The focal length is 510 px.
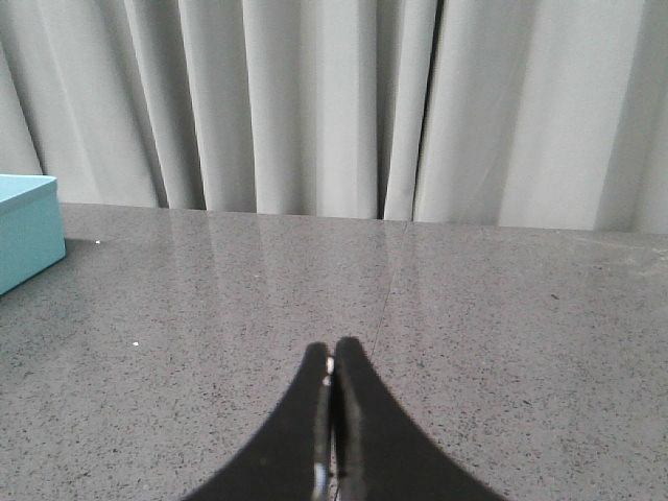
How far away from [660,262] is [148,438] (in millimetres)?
560

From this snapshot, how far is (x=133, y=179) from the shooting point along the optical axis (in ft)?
2.67

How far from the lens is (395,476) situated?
0.213ft

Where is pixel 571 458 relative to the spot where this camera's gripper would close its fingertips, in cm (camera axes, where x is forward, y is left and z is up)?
(22.2, -15.4, -11.2)

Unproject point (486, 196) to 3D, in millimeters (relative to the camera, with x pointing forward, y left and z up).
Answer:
(718, -217, 58)

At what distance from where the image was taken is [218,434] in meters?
0.37

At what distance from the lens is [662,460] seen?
1.096 feet

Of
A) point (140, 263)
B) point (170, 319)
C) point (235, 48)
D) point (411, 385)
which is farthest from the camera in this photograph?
point (235, 48)

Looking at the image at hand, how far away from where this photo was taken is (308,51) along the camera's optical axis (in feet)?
2.26

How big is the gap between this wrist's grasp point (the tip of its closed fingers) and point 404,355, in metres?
0.34

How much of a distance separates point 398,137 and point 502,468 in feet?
1.46

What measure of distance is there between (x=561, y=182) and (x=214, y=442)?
1.763ft

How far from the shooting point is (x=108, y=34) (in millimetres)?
742

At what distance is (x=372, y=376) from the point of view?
0.10m

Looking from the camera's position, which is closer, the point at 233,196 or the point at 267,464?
the point at 267,464

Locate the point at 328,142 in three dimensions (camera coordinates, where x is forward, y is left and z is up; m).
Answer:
(0.712, 0.004, 0.133)

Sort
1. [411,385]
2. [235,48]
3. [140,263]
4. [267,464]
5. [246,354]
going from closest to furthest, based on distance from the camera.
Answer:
[267,464] → [411,385] → [246,354] → [140,263] → [235,48]

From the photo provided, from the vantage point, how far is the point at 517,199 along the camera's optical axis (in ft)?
2.33

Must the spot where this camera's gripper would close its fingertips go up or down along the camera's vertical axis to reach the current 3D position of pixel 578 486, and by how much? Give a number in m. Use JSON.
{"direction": "down", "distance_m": 0.121}

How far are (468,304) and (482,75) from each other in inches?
11.73

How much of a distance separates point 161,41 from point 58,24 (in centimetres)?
13.9

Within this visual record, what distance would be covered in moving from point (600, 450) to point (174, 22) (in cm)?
71.5

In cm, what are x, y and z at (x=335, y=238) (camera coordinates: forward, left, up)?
(68.0, -0.6, 0.0)

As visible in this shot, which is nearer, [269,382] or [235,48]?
[269,382]

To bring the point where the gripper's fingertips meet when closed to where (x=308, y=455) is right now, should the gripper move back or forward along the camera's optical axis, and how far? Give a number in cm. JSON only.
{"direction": "back", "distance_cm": 4.6}

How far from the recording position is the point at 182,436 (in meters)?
0.37

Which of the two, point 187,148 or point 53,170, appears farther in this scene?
point 53,170
